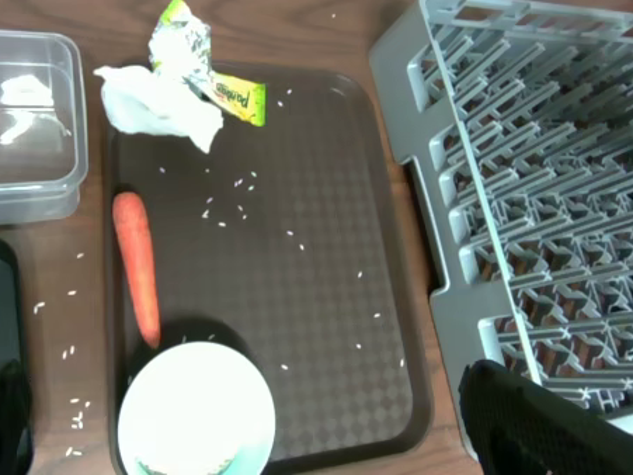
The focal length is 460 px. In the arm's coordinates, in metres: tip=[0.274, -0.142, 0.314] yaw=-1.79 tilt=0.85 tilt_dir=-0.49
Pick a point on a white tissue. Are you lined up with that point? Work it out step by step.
White tissue: at (153, 107)
Going straight down, the gripper lands at: (140, 385)
Error right in the picture ~ -0.009 m (measured in the arm's xy plane; from this camera angle, the point appears right of the landing spot)
Error up in the picture ~ 0.255 m
Picture right, in the arm's axes = (cos(yaw), sin(yaw)) = (cos(-1.79), sin(-1.79)) = (-0.217, -0.976)
Picture up, in the arm's axes = (-sin(yaw), cos(yaw)) = (0.976, -0.217)
Move = error right * picture right + error up * picture up = -0.009 * (-0.217, -0.976) + 0.255 * (0.976, -0.217) = (0.251, -0.047) m
Target = tip + move = (0.274, -0.142) + (0.251, -0.047) = (0.525, -0.189) m
Length of the move = sqrt(0.251**2 + (-0.047)**2) = 0.255 m
Lined up (within 0.02 m)? 0.255 >= 0.02, so no
